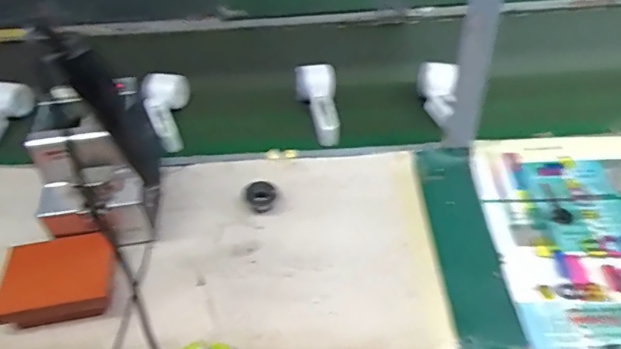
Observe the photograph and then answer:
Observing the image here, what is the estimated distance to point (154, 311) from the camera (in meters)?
0.65

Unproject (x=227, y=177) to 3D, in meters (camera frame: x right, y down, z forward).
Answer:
(-0.125, 0.005, 0.794)

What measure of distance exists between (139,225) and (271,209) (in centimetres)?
18.0

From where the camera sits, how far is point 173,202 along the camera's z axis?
774 mm

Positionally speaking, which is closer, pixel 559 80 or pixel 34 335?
pixel 34 335

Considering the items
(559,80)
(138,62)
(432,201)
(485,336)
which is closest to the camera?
(485,336)

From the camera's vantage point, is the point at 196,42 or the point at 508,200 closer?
the point at 508,200

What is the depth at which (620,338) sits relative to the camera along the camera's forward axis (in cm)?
56.4

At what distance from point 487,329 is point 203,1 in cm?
126.5

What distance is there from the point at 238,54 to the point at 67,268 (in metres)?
0.69

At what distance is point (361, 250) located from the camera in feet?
2.21

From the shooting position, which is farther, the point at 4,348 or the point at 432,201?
the point at 432,201

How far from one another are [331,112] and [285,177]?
0.14m

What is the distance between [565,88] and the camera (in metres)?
0.89

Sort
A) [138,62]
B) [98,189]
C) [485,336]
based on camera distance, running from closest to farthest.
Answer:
[485,336] < [98,189] < [138,62]

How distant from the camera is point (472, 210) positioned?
71.3cm

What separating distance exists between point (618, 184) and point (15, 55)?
4.402 ft

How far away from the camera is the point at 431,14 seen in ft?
3.84

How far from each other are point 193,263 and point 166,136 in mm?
268

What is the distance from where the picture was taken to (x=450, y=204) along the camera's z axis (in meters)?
0.73

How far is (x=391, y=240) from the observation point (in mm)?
681

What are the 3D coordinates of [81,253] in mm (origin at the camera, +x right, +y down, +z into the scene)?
(-293, 101, 669)

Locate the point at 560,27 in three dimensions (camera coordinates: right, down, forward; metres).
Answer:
(0.550, -0.324, 1.171)
